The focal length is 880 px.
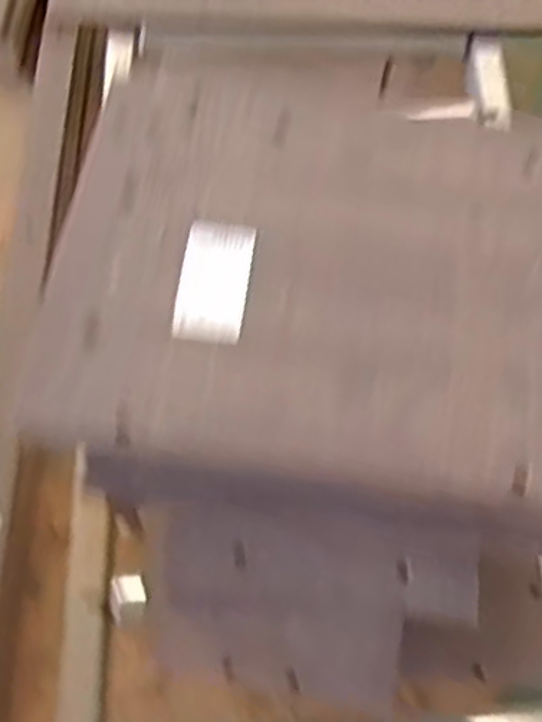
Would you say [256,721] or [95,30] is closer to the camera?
[256,721]

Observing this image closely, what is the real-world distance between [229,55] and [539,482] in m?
1.016

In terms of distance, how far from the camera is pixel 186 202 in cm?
55.8

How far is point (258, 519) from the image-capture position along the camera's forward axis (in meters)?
0.734

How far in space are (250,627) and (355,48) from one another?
0.919 m

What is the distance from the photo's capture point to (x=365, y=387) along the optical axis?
498 mm

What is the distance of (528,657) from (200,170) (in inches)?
20.25

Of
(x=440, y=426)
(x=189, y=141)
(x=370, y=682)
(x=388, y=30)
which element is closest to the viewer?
(x=440, y=426)

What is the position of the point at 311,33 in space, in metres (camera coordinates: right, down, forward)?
(0.060, -0.485, 1.308)

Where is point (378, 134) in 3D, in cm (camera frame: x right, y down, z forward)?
(7.1, -14.9, 57.7)

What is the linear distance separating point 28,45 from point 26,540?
0.874m

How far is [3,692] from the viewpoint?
120.9cm

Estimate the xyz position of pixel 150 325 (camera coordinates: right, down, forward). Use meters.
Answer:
(-0.071, -0.021, 0.533)

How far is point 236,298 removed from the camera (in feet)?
1.745

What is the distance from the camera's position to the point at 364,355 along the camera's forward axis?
0.507 m

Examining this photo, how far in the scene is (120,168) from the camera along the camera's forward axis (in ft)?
1.913

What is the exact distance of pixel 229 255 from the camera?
1.775 feet

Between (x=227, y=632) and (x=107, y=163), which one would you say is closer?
(x=107, y=163)

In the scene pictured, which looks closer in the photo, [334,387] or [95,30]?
[334,387]

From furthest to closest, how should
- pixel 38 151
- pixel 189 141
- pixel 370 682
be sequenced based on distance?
1. pixel 38 151
2. pixel 370 682
3. pixel 189 141

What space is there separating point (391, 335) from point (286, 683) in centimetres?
33.9

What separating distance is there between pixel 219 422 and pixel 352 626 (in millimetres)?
301

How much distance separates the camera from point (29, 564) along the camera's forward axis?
1260 millimetres
